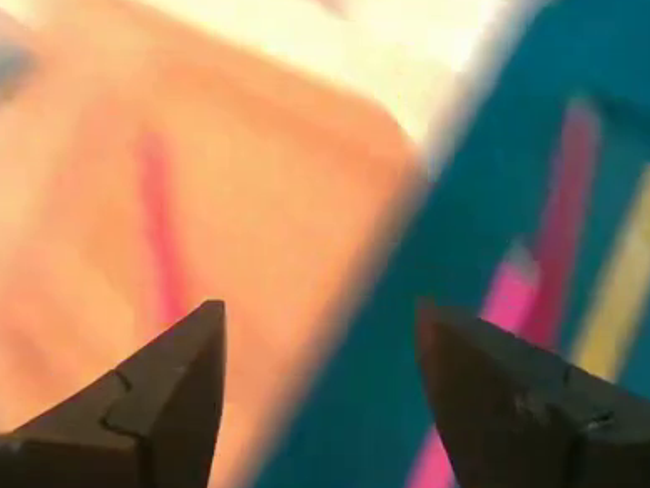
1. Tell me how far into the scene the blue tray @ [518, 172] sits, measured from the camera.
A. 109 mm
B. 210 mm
B
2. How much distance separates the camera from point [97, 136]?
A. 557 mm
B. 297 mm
B
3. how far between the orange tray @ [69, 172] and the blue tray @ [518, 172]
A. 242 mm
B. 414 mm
A
